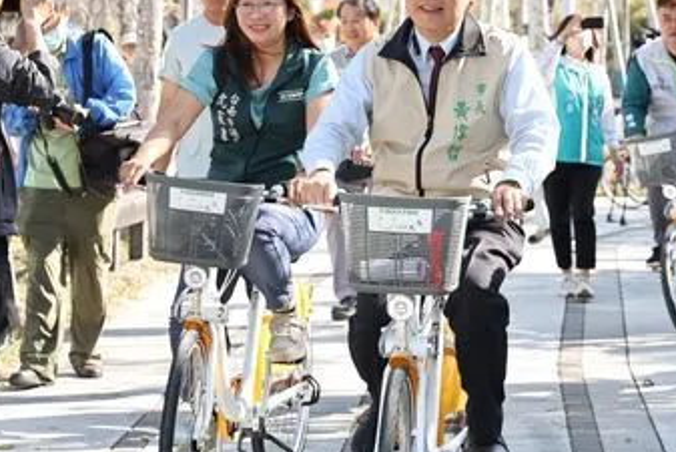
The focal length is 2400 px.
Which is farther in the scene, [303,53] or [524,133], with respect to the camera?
[303,53]

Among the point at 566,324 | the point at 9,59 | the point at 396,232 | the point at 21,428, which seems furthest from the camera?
the point at 566,324

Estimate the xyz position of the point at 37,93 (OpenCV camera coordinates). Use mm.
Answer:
(-1047, -460, 8373)

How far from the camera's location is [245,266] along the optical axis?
870 cm

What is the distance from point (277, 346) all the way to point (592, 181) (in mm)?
7399

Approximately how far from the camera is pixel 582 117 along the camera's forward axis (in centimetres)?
1625

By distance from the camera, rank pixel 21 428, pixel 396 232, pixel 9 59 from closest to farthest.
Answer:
1. pixel 396 232
2. pixel 9 59
3. pixel 21 428

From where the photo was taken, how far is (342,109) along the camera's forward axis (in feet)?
26.1

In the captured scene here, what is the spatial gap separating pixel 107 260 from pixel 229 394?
393 cm

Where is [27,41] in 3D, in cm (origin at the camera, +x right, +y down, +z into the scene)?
(-118, -70, 916)

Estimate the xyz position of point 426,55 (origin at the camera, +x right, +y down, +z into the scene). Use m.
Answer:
(0.29, -0.57, 7.97)

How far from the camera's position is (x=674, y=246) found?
46.3ft

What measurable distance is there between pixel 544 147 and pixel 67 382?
494 cm

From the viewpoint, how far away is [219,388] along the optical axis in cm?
831

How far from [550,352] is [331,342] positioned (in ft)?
4.23

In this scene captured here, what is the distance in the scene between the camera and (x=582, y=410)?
11.1 metres

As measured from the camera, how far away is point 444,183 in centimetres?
791

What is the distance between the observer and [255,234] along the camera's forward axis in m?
8.76

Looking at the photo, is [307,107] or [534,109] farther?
[307,107]

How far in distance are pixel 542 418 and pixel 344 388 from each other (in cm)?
130

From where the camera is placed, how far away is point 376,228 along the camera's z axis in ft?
22.6

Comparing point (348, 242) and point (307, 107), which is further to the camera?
point (307, 107)

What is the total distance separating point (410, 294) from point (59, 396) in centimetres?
482
